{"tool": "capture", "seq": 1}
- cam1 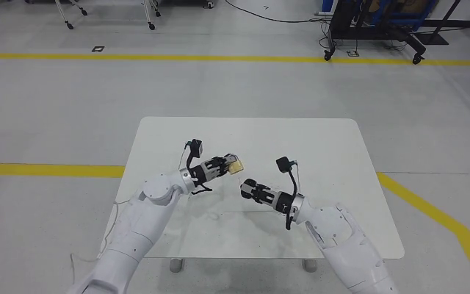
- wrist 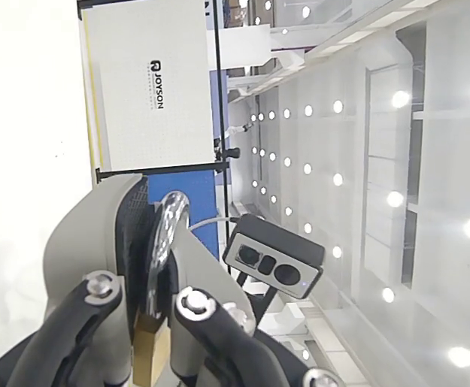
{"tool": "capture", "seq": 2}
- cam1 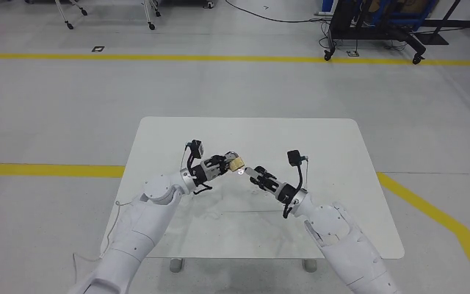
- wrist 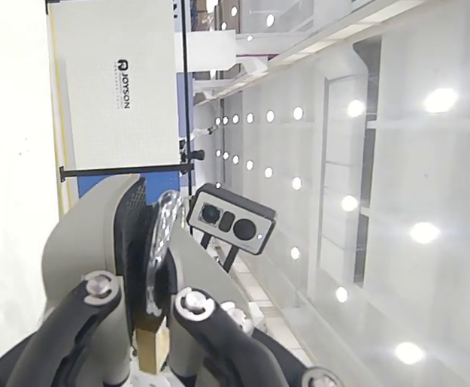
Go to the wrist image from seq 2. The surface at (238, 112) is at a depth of 7.91 m.
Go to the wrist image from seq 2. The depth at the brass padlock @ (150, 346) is 0.12 m.
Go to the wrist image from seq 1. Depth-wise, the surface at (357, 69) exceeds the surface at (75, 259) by 6.17 m.
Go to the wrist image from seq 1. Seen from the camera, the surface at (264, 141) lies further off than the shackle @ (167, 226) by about 7.77 m.
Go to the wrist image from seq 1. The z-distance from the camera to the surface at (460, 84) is 4.73 m.
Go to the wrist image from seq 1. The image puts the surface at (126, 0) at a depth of 2.75 m.
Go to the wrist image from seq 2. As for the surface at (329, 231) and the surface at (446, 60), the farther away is the surface at (329, 231).
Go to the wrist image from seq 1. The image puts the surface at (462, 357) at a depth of 4.76 m.
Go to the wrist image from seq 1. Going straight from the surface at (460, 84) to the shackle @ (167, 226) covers 5.45 m.
